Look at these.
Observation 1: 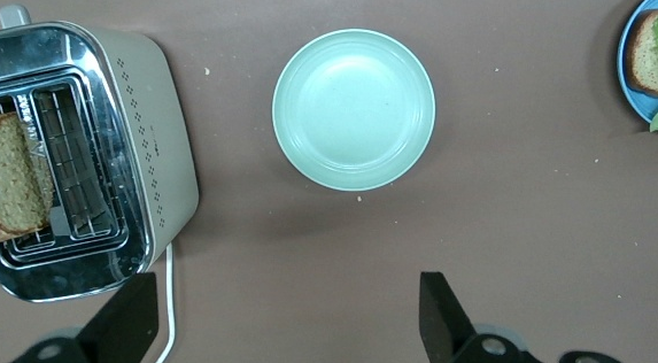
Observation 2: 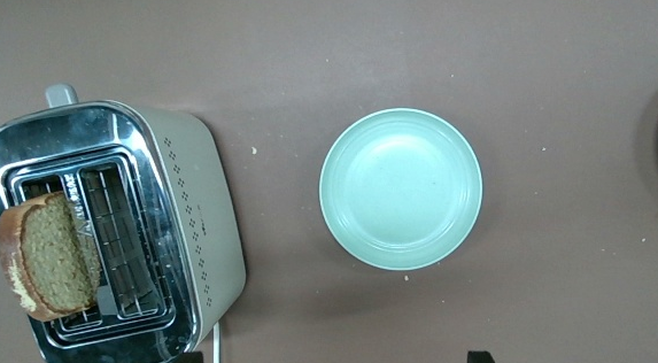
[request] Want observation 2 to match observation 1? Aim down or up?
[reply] Down.
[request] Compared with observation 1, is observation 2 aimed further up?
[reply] Yes.
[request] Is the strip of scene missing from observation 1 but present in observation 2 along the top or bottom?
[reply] Top.
